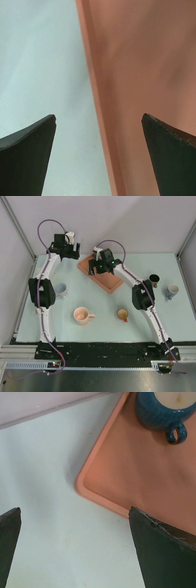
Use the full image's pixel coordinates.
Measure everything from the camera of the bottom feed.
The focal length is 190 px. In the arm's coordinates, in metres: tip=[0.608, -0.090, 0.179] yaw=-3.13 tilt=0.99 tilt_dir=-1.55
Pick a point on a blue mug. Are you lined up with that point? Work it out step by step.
Blue mug: at (169, 402)
Where the gripper would land, going straight down: (76, 509)
Error right in the image ≈ 0.121 m
Error up in the image ≈ 0.132 m
Image right, in the arm's axes = (cos(yaw), sin(yaw)) = (cos(-3.13), sin(-3.13)) = (-1.000, -0.012)
Image up, in the arm's axes = (-sin(yaw), cos(yaw)) = (0.012, -1.000)
Move = error right · image right + error up · image up = 0.121 · (-1.000, -0.012) + 0.132 · (0.012, -1.000) = (-0.119, -0.133) m
Target = tip + move = (0.608, -0.090) + (-0.119, -0.133) = (0.489, -0.223) m
Length of the move = √((-0.119)² + (-0.133)²) = 0.178 m
Lined up (within 0.02 m)? 0.178 ≥ 0.02, so no
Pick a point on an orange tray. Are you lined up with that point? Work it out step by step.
Orange tray: at (152, 479)
Where the gripper would land, going straight down: (76, 509)
Error right in the image ≈ 0.119 m
Error up in the image ≈ 0.045 m
Image right, in the arm's axes = (cos(yaw), sin(yaw)) = (cos(-3.13), sin(-3.13)) = (-1.000, -0.012)
Image up, in the arm's axes = (-sin(yaw), cos(yaw)) = (0.012, -1.000)
Move = error right · image right + error up · image up = 0.119 · (-1.000, -0.012) + 0.045 · (0.012, -1.000) = (-0.118, -0.046) m
Target = tip + move = (0.608, -0.090) + (-0.118, -0.046) = (0.490, -0.136) m
Length of the move = √((-0.118)² + (-0.046)²) = 0.127 m
Lined up (within 0.02 m)? 0.127 ≥ 0.02, so no
